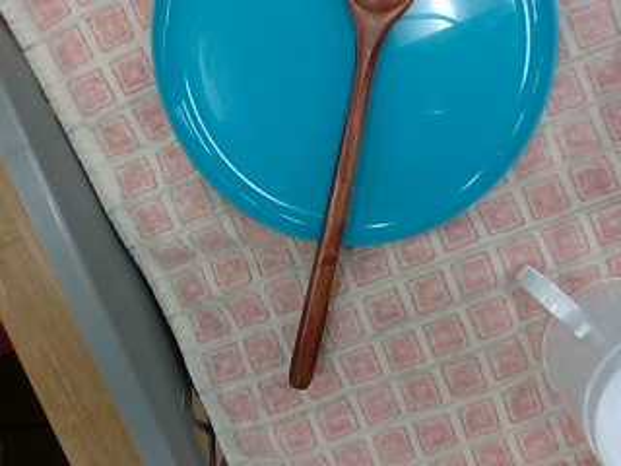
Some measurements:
What's the range from the camera to the spoon @ (338, 214) in centimeters? Roughly is fine. Format: JSON
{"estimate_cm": 27}
What's the range from the camera to the checked cloth @ (429, 331) in centimeters? Roughly is fine. Format: JSON
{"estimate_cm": 28}
What's the range from the camera to the plate @ (253, 98) in centimeters? Roughly is fine. Format: JSON
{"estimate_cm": 27}
What's the range from the camera to the spot at (581, 129) in centimeters? Roughly is fine. Format: JSON
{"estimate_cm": 28}
